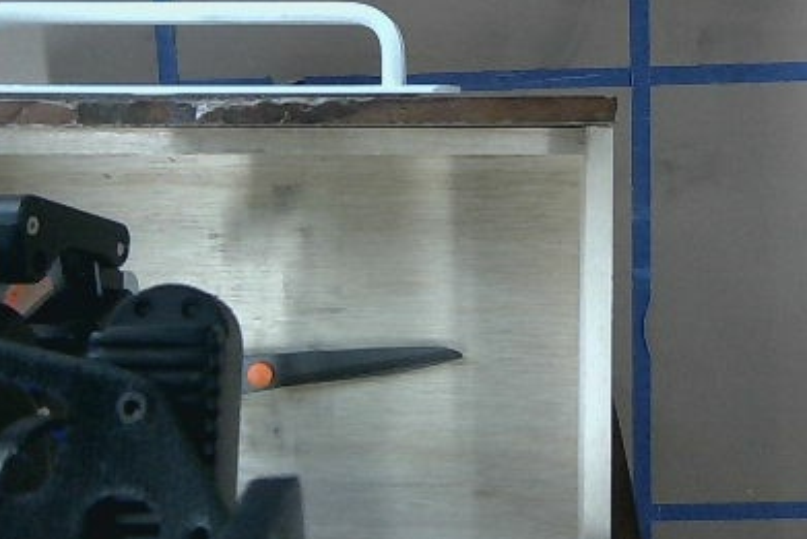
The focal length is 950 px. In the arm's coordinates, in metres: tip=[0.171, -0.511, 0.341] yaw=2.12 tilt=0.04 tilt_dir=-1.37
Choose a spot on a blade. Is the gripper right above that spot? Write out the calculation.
Blade: at (289, 368)
Going straight down, the gripper lands at: (568, 240)
Error right in the image ≈ -0.114 m
Error up in the image ≈ -0.051 m
Image right, in the arm's axes = (cos(yaw), sin(yaw)) = (cos(2.12), sin(2.12)) = (-0.522, 0.853)
Image up, in the arm's axes = (-sin(yaw), cos(yaw)) = (-0.853, -0.522)
Move = error right × image right + error up × image up = -0.114 × (-0.522, 0.853) + (-0.051) × (-0.853, -0.522) = (0.103, -0.071) m
Target = tip + move = (0.171, -0.511) + (0.103, -0.071) = (0.274, -0.582) m
Length of the move = √(0.103² + (-0.071)²) = 0.125 m
Lined up (within 0.02 m)? 0.125 ≥ 0.02, so no
